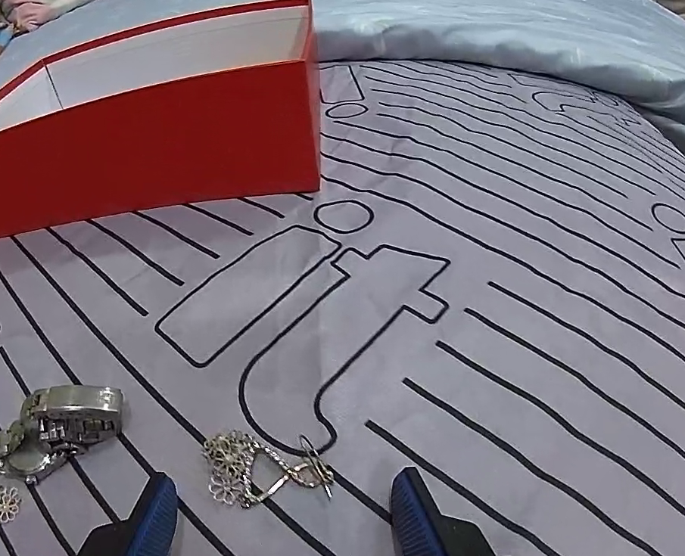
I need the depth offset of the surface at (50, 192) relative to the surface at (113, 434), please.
0.074m farther.
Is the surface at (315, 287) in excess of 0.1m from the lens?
Yes.
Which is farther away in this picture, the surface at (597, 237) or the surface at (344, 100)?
The surface at (344, 100) is deeper.
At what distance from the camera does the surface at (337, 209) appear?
It's 0.209m away.
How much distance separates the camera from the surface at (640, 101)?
I'd estimate 0.351m.
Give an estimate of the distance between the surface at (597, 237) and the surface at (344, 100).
It's about 0.184m.
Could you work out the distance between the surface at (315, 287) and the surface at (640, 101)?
The distance is about 0.381m.
